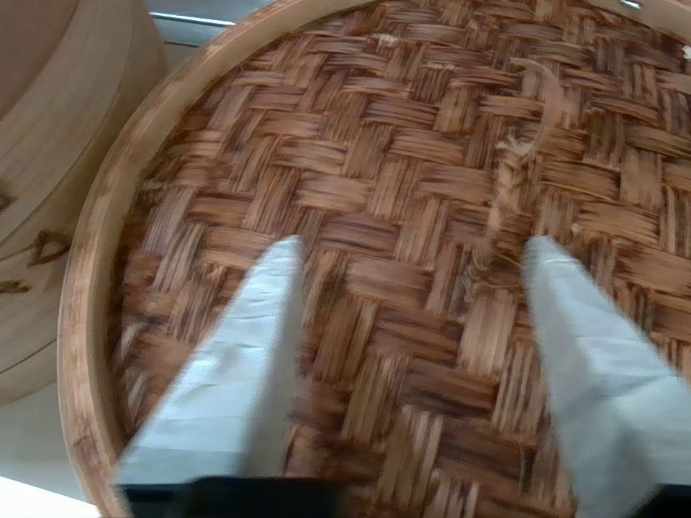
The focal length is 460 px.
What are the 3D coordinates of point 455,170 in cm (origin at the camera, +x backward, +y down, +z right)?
(-16.7, -3.2, 4.0)

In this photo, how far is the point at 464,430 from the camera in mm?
131

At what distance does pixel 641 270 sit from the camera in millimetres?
143

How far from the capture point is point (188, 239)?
17.4 cm

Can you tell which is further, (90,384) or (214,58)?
(214,58)

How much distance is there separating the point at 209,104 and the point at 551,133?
5.53 inches

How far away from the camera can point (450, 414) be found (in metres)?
0.13

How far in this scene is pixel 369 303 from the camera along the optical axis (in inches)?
5.96

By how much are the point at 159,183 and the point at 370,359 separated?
0.11 meters

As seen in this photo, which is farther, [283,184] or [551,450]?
[283,184]

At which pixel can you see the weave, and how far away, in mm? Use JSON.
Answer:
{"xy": [417, 130], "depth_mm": 177}

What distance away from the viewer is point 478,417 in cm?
13.2

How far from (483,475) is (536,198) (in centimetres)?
9.2

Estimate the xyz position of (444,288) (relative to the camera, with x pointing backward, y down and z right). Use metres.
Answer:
(-0.149, 0.009, 0.032)

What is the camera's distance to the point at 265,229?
16.9 centimetres

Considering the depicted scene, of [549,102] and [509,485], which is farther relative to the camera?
[549,102]

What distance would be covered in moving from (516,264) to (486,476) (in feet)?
0.21

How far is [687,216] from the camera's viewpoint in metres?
0.15
